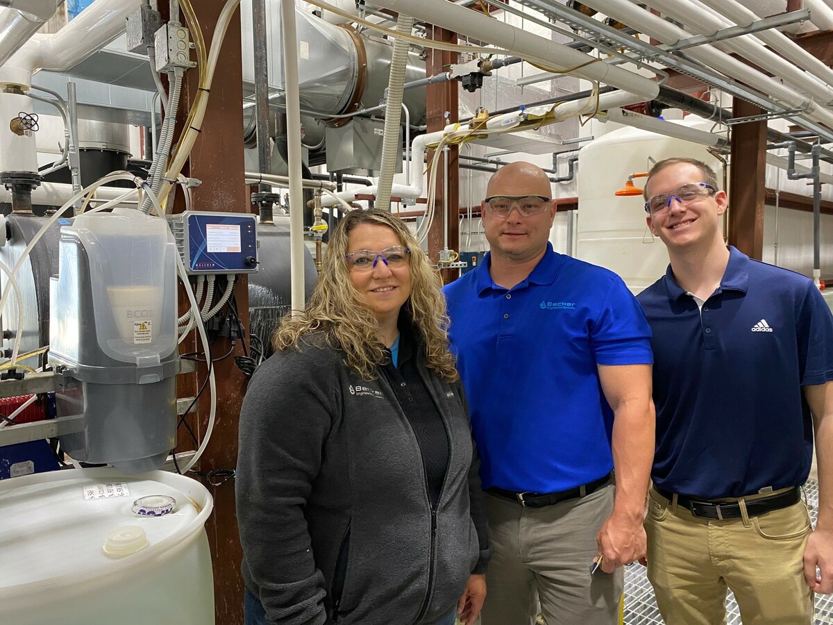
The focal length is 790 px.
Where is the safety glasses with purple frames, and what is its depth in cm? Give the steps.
Location: (679, 196)
Edge pixels: (645, 207), (713, 187)
Span in pixels = sqrt((713 - 645)^2 + (207 - 187)^2) = 71 px
Physical span ≈ 15.0 cm
Distance = focal length * physical span / span in pixels = 790 * 15.0 / 71 = 166.9 cm
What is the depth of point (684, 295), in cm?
168.4
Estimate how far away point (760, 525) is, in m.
1.613
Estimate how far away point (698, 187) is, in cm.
164.4
